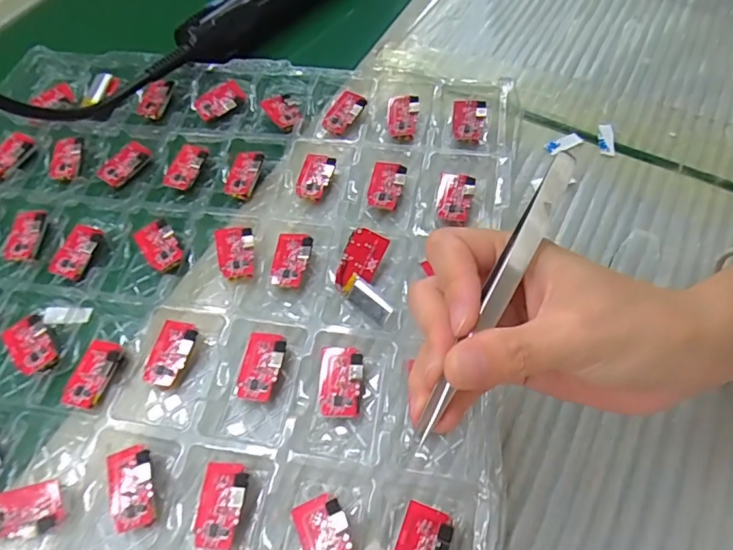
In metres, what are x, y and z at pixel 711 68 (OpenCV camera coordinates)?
(0.257, -0.154, 0.375)

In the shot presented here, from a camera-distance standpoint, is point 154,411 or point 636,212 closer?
point 154,411

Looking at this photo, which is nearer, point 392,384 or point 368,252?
point 392,384

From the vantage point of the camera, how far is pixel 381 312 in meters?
0.27

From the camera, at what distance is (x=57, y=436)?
0.26 meters

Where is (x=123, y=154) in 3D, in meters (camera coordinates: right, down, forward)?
(-0.167, -0.083, 0.346)

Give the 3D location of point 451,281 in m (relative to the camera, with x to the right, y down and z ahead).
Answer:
(0.031, 0.002, 0.182)

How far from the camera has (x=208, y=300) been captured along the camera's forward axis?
286mm

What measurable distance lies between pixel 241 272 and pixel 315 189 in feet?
0.24

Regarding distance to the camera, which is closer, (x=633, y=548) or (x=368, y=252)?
(x=633, y=548)

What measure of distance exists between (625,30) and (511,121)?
0.14 meters

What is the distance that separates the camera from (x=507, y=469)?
0.24 meters

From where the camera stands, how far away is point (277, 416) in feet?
0.84

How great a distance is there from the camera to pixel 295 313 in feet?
0.94

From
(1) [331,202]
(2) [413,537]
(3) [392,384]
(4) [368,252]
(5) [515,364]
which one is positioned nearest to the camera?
(5) [515,364]

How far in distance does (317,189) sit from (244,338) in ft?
0.35

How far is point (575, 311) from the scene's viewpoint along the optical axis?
0.577ft

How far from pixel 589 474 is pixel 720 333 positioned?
93mm

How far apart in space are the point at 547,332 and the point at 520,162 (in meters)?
0.20

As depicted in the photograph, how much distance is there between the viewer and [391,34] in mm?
418

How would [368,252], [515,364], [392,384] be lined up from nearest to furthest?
[515,364], [392,384], [368,252]

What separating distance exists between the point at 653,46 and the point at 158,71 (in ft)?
1.23

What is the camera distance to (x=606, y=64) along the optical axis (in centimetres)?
37.8
